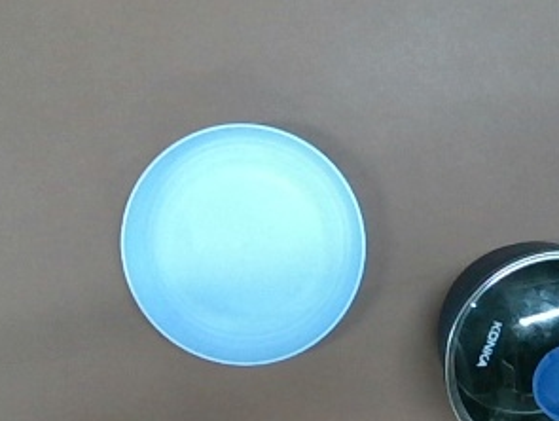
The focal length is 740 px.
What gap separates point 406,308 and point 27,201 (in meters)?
0.333

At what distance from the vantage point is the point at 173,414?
63.8 centimetres

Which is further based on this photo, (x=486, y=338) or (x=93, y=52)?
(x=93, y=52)

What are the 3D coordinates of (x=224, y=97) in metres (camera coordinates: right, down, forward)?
(-0.044, -0.090, 0.615)

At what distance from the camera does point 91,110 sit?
62.6 centimetres

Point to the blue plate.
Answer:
(243, 243)

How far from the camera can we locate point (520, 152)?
596 mm

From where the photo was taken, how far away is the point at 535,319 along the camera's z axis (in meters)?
0.521

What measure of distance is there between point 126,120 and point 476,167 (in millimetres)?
290

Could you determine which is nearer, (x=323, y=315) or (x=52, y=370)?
(x=323, y=315)

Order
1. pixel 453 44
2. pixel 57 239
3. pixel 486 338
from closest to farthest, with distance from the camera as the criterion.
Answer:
pixel 486 338 → pixel 453 44 → pixel 57 239

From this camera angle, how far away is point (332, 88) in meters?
0.607

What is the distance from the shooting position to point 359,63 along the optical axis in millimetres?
603

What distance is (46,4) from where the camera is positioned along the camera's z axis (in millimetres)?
622

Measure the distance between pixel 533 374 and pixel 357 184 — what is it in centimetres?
20.8

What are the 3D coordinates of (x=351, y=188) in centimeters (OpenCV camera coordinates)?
(5.9, -1.6, 59.7)

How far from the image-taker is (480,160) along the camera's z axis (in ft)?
1.967

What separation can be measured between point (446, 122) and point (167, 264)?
0.257 meters
